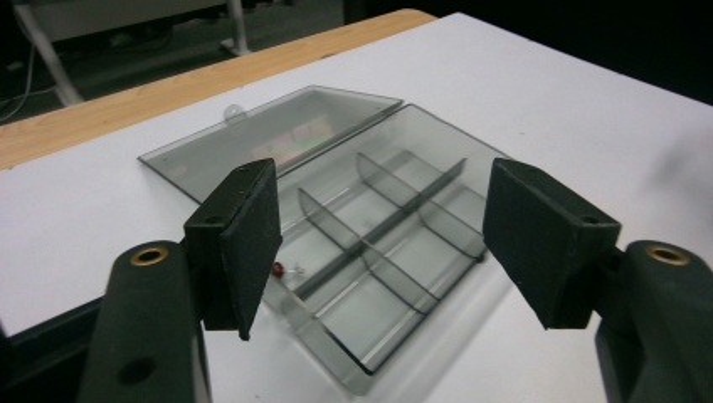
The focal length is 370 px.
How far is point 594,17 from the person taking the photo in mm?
610

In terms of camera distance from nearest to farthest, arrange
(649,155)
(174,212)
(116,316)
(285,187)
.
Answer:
(116,316) → (285,187) → (174,212) → (649,155)

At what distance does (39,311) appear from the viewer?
0.21 meters

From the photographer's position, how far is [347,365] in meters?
0.16

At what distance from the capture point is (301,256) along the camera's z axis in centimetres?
24.0

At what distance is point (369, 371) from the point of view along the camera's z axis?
152mm

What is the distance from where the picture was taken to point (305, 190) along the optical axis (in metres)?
0.25

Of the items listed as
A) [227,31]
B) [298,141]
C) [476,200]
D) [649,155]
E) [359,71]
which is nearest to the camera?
[476,200]

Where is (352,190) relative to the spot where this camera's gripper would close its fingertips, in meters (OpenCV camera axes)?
(-0.013, -0.011, 0.173)

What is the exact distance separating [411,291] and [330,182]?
0.11 metres

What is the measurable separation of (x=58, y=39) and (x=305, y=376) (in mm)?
1849

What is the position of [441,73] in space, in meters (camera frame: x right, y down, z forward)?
(0.104, -0.159, 0.449)

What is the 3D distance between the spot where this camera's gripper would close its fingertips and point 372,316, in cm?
12.3

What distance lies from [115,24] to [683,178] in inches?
78.14

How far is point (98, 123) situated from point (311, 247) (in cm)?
27.1

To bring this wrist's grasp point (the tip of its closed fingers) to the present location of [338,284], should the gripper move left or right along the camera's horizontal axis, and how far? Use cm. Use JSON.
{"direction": "left", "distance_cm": 2.1}

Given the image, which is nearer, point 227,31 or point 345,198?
point 345,198

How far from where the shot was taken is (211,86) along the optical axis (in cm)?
41.8

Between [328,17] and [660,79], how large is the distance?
2.11 m

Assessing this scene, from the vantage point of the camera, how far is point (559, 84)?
0.45 metres

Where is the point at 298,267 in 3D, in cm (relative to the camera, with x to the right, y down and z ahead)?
(-3.7, 4.2, 23.4)

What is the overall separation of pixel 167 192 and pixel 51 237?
7.6 cm

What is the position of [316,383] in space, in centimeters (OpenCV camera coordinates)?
(-2.1, 9.5, 18.9)

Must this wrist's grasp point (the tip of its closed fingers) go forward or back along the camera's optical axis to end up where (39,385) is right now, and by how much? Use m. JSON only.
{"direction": "back", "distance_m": 0.055}

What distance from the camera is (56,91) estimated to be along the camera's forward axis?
1.47 meters

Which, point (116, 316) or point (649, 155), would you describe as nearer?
point (116, 316)
